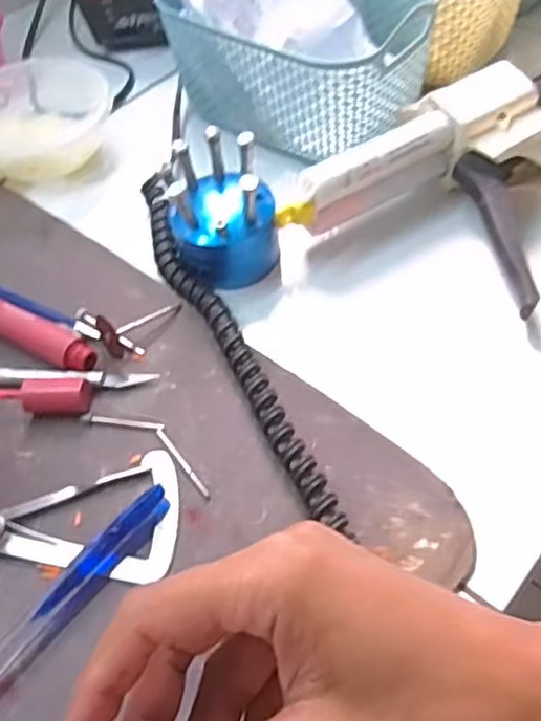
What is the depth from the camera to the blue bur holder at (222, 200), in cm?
39.5
